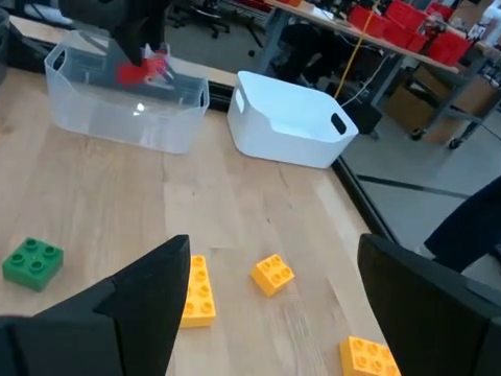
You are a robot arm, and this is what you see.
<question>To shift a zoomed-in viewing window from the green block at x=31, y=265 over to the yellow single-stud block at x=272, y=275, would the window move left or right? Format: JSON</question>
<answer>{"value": "right"}</answer>
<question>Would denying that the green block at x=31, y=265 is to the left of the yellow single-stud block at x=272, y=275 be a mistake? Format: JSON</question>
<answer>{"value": "yes"}</answer>
